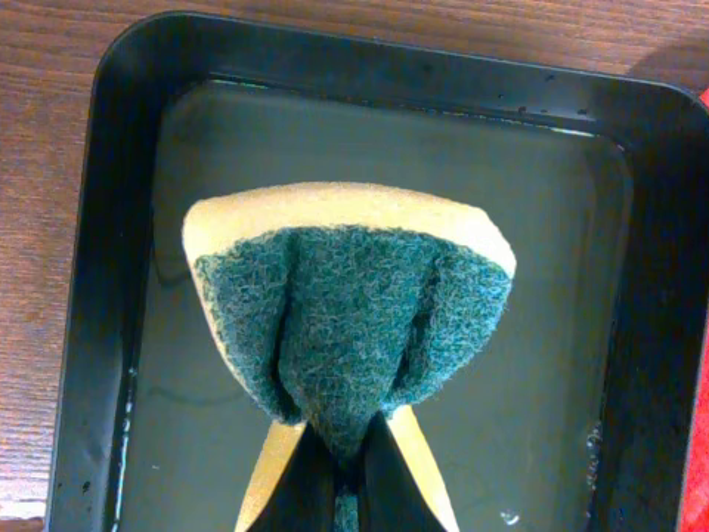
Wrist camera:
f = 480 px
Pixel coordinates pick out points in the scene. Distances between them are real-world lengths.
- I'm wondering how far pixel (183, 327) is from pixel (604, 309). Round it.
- About 0.16 m.
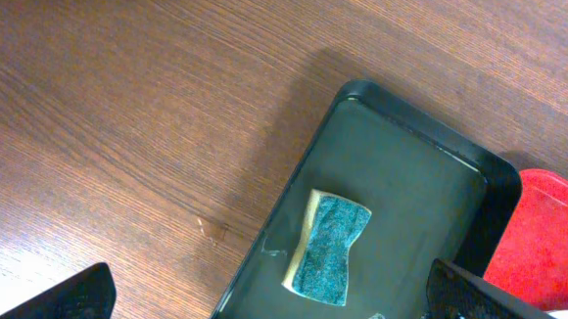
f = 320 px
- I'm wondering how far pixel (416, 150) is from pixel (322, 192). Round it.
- About 0.11 m.
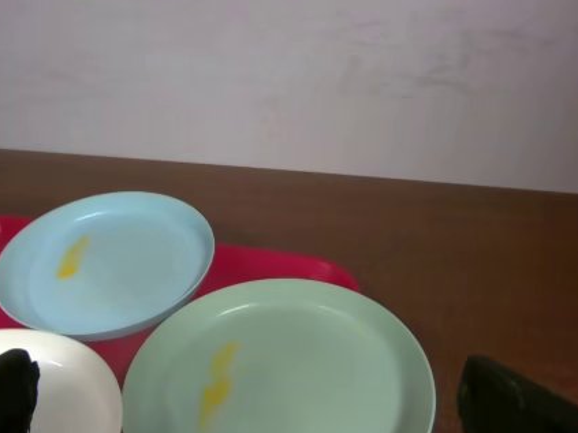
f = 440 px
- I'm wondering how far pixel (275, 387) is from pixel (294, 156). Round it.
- About 0.39 m.
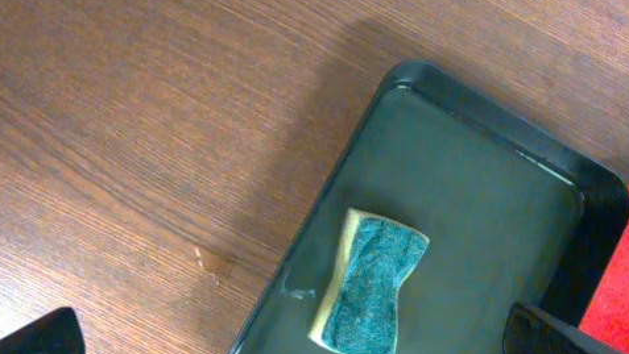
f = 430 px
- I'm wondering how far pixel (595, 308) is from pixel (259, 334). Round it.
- About 0.25 m.
